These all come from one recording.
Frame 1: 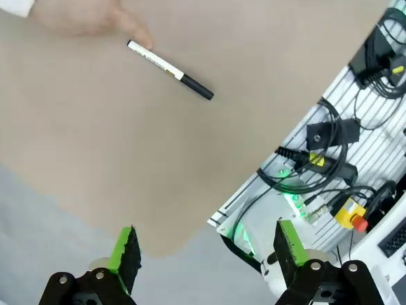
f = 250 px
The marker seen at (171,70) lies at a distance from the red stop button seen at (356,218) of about 58.4 cm.
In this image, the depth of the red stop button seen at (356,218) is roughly 56.0 cm.
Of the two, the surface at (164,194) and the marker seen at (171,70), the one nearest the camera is the marker seen at (171,70).
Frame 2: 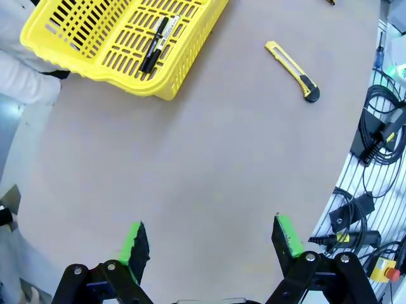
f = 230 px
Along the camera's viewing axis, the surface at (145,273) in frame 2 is 40.3 cm out.
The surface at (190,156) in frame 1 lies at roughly 38.3 cm from the camera.
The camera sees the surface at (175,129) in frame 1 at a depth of 36.3 cm.
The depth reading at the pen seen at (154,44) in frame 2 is 39.7 cm.
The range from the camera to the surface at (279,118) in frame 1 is 36.7 cm.
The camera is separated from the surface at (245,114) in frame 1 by 36.1 cm.
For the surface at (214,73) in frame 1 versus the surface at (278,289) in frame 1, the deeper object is the surface at (278,289) in frame 1.
